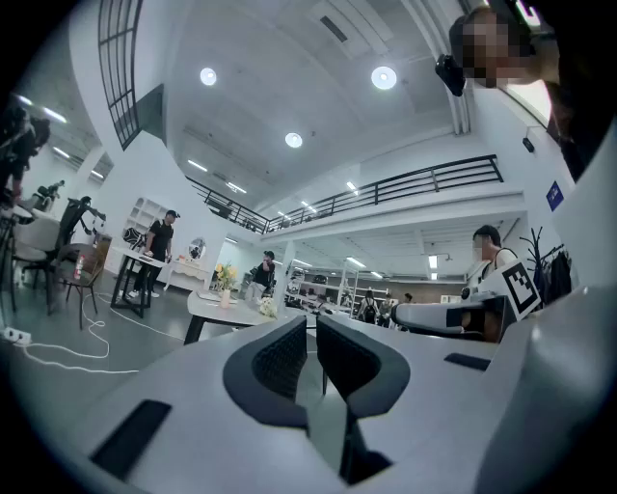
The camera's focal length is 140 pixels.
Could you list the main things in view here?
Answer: There's a gripper with dark jaws, several people, tables, chairs, flowers, white cables, shelves, a coat stand, a railing and ceiling lights.
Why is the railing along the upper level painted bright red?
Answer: It's black, not red.
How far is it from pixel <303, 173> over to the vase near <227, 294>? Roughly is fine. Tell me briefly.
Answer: Somewhere around 6.3 m.
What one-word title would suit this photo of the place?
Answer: Workshop
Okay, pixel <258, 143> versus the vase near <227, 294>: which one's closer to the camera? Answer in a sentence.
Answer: The vase near <227, 294> is closer to the camera.
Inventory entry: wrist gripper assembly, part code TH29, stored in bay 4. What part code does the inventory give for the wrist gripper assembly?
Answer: The inventory gives the part code as TH29.
